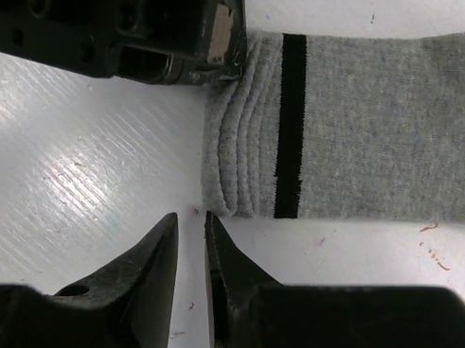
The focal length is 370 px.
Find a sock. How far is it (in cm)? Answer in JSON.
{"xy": [335, 128], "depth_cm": 16.4}
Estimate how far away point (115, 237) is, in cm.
16.4
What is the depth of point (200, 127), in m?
0.163
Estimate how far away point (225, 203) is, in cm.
16.4
